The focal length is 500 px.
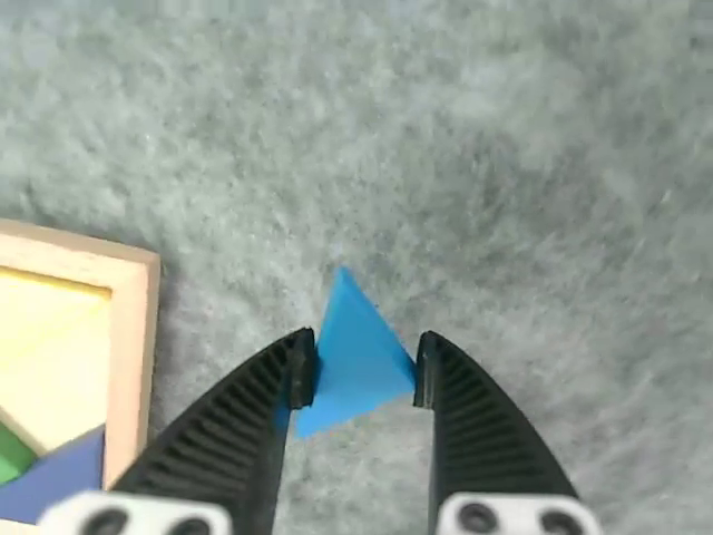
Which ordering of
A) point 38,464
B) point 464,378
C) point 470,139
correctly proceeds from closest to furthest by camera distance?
point 464,378, point 470,139, point 38,464

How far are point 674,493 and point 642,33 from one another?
159 millimetres

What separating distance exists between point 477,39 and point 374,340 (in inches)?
3.02

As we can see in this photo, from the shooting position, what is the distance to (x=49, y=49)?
0.123 meters

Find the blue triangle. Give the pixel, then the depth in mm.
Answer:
[353,352], 122 mm

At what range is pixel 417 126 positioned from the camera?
130 millimetres

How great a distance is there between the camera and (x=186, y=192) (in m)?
0.138

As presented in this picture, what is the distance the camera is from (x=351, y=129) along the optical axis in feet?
0.428

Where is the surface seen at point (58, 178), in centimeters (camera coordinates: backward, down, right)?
(-13.7, -2.4, -8.4)

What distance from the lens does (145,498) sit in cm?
7.5

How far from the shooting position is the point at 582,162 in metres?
0.134

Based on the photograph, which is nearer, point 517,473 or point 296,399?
point 517,473

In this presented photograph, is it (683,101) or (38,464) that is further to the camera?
(38,464)

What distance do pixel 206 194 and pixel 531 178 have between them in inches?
3.49

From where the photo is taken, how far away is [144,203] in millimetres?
140

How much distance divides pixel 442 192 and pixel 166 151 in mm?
75

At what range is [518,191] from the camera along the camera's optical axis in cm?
13.7

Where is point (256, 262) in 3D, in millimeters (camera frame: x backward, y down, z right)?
(-146, -2, -32)
